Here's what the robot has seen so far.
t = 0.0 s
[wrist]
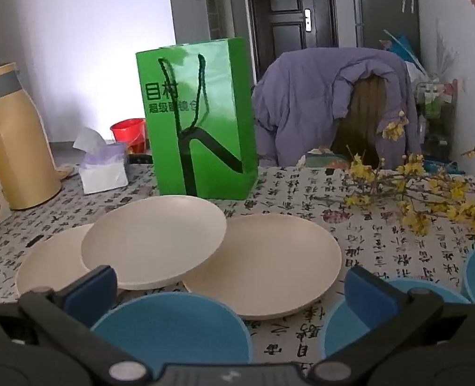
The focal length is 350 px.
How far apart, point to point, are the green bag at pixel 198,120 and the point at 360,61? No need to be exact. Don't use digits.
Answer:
seven hundred sixty-four millimetres
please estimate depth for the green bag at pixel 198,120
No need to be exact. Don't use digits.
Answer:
five hundred seventy-nine millimetres
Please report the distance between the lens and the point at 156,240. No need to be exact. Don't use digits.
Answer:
four hundred ninety-five millimetres
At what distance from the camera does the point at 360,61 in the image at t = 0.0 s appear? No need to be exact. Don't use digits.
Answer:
one thousand seventy-seven millimetres
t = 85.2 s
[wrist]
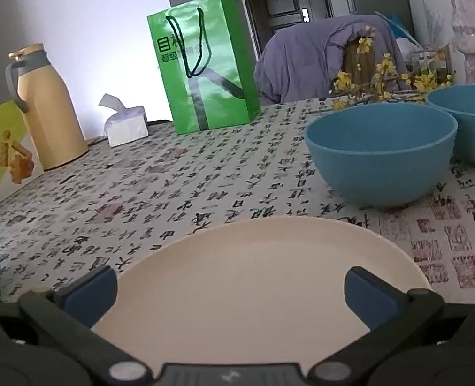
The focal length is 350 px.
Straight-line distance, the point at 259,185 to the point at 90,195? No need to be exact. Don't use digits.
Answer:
two hundred eighty-nine millimetres
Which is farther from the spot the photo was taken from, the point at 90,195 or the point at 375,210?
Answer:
the point at 90,195
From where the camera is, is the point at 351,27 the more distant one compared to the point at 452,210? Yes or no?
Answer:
yes
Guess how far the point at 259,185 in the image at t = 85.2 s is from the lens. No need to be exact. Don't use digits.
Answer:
four hundred twenty-nine millimetres
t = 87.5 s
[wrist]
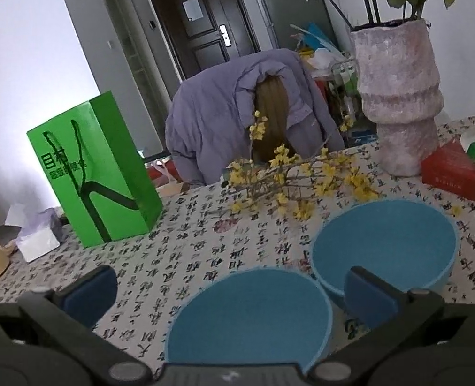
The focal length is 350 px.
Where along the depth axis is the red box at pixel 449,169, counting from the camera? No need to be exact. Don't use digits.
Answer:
four hundred forty-four millimetres
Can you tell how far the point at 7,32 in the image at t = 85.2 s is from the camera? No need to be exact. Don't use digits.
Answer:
three thousand two hundred forty-two millimetres
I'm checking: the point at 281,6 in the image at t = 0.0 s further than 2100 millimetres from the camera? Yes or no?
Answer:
yes
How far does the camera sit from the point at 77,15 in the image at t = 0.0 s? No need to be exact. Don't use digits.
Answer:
two thousand seven hundred seventy-one millimetres
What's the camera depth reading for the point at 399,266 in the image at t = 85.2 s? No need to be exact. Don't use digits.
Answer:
one hundred eighty-nine millimetres
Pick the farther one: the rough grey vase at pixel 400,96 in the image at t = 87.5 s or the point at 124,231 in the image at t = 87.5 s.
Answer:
the point at 124,231 in the image at t = 87.5 s
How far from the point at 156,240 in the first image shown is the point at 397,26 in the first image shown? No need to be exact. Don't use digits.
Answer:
two thousand nine hundred thirty-two millimetres
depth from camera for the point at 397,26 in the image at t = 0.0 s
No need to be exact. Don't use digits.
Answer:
two thousand five hundred twenty-eight millimetres
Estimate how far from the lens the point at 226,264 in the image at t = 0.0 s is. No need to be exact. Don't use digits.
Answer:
four hundred seventy-one millimetres
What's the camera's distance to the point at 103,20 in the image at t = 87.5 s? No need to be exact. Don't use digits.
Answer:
three thousand twenty-four millimetres
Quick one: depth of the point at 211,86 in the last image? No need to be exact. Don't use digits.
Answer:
one thousand two hundred thirty-four millimetres
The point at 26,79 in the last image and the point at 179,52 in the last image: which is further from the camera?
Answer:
the point at 179,52 in the last image
